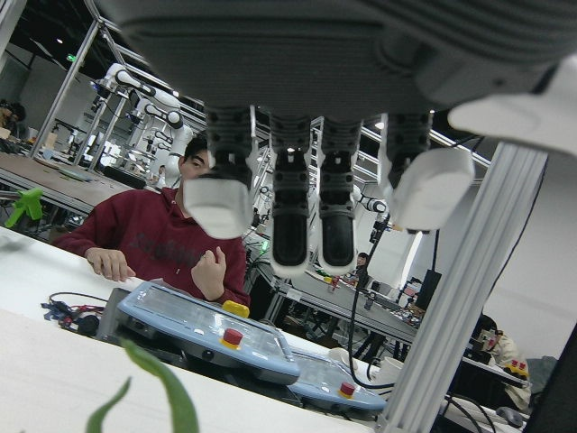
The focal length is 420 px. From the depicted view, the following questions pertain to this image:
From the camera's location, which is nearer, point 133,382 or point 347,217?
point 347,217

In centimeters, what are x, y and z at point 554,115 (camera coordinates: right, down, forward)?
(5.7, -2.2, 9.0)

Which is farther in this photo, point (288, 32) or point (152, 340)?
point (152, 340)

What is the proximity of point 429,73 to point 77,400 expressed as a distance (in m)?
0.407

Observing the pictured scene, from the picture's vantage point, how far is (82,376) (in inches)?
16.06

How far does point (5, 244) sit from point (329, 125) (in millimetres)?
1033

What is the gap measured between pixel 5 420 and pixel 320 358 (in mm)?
796

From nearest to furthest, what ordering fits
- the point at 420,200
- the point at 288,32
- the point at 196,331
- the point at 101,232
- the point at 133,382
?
the point at 288,32
the point at 420,200
the point at 133,382
the point at 196,331
the point at 101,232

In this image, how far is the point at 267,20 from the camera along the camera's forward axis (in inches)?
2.99

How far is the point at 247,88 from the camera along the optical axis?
94 millimetres

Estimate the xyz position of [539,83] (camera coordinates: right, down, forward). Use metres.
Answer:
(0.051, -0.027, 0.085)

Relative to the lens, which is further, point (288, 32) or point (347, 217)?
point (347, 217)

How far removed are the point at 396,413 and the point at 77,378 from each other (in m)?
0.400

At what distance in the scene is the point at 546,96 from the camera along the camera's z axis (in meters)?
0.086

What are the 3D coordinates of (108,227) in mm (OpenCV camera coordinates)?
(-586, 42, 1347)

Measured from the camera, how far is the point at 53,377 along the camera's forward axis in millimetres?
386

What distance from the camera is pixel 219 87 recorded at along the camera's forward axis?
9.4 centimetres

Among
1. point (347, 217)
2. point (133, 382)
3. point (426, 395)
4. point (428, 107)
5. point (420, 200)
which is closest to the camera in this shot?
point (428, 107)

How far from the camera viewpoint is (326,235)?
0.194m

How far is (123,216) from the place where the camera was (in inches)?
54.00

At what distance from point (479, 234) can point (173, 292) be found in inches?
21.47

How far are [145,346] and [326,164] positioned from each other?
0.496 meters

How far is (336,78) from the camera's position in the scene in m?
0.089
